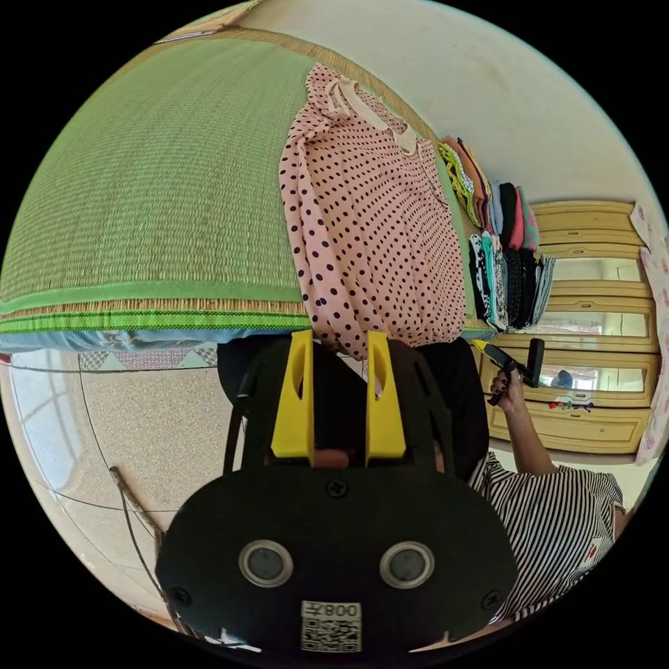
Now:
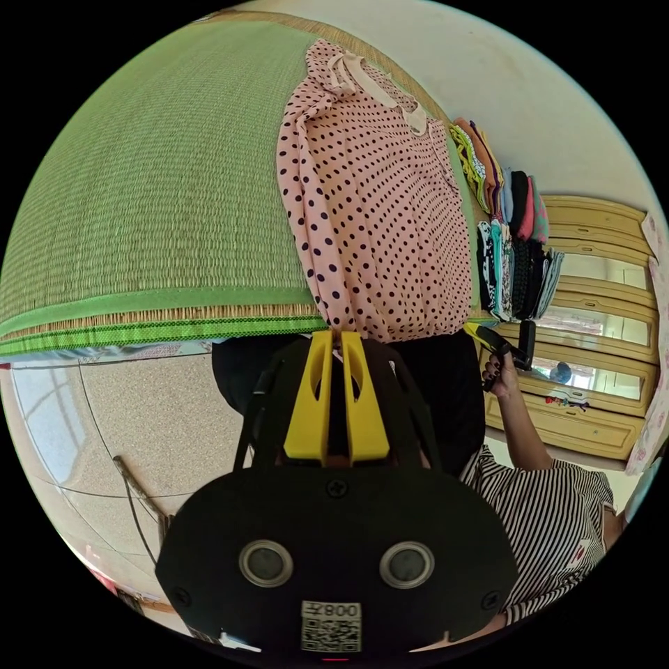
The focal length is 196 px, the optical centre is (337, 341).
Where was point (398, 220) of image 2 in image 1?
[391, 233]
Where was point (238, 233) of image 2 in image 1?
[250, 238]
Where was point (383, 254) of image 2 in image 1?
[378, 262]
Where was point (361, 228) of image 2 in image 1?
[357, 238]
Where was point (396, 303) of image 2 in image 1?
[391, 307]
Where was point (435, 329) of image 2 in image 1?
[433, 335]
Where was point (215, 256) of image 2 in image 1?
[230, 256]
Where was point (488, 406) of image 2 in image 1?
[492, 417]
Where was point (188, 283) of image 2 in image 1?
[204, 278]
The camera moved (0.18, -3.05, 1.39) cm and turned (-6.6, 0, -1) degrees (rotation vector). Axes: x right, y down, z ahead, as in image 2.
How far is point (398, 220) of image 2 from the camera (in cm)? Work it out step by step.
In image 1: (391, 233)
Lens distortion: too large to triangulate
Depth: about 25.5 cm
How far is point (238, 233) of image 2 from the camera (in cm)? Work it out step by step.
In image 1: (250, 238)
Lens distortion: too large to triangulate
Depth: about 15.3 cm
